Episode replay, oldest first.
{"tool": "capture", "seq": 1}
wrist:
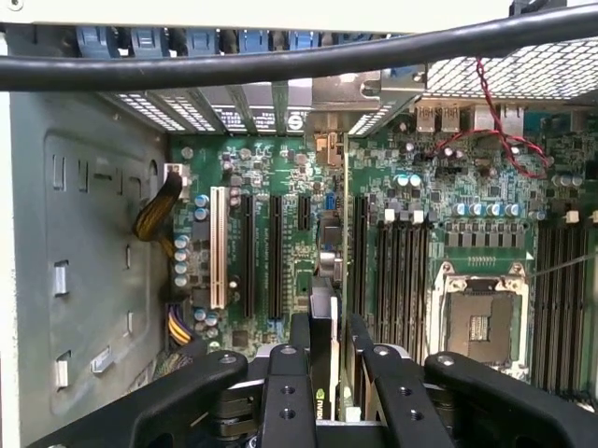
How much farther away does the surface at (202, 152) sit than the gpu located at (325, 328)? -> 12.5 centimetres.
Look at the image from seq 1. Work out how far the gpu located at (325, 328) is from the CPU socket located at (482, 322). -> 19.3 centimetres or so.
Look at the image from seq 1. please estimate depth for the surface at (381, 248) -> It's roughly 27.0 centimetres from the lens.
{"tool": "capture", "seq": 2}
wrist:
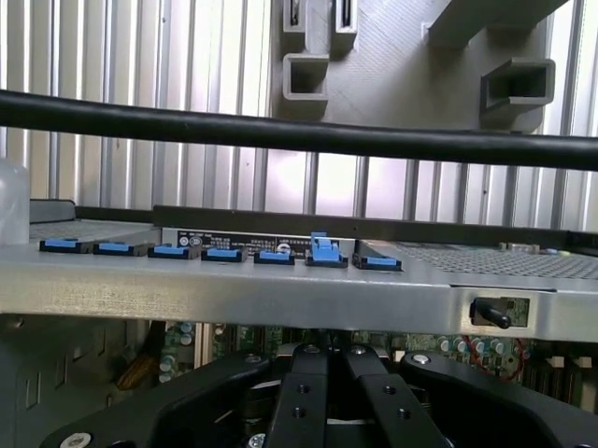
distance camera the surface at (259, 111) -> The depth is 28.1 centimetres.
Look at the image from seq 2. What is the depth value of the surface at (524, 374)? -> About 27.6 centimetres.
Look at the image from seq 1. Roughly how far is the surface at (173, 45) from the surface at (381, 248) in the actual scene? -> roughly 18.8 centimetres
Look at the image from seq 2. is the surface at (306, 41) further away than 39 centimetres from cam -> No
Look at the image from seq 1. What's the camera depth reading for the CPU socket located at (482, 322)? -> It's roughly 28.0 centimetres from the lens.
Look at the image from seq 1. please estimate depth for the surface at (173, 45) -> Roughly 14.9 centimetres from the viewpoint.
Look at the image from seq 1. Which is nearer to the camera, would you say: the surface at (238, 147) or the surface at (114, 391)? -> the surface at (114, 391)
